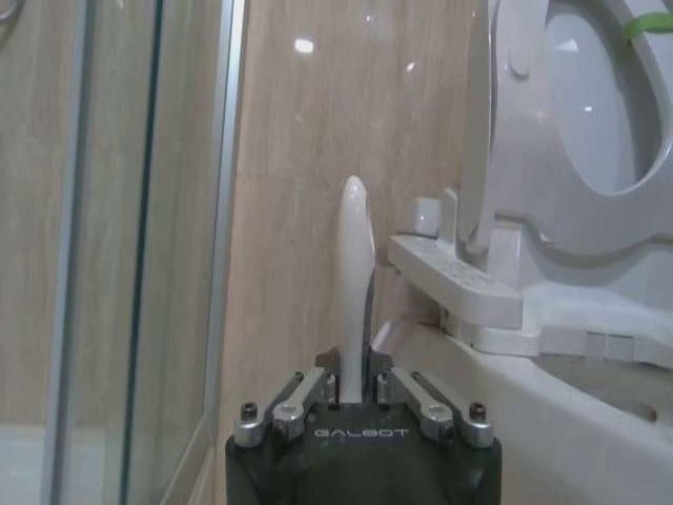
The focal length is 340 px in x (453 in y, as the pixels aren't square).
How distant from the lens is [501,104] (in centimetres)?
47.8

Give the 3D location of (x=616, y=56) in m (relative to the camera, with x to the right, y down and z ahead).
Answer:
(0.480, -0.263, 0.588)

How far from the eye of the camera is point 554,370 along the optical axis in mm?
467

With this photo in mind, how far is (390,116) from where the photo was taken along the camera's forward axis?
82.9 centimetres

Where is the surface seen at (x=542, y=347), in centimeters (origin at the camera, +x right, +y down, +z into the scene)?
(28.0, 9.5, 47.2)

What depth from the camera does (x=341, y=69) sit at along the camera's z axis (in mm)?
819

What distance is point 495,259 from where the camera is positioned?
504 mm

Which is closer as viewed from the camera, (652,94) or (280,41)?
(652,94)

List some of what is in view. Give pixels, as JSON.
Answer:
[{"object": "handle", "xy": [354, 285]}]

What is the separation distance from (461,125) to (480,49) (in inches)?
13.66

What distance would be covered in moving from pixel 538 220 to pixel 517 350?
154 mm

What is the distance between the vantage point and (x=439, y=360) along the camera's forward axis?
0.51 meters

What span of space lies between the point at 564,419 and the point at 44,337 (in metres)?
0.92

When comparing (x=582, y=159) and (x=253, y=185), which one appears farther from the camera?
(x=253, y=185)

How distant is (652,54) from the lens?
0.54 m

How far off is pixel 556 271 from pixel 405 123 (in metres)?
0.44

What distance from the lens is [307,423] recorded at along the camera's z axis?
0.12m

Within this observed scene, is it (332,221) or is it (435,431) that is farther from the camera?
(332,221)
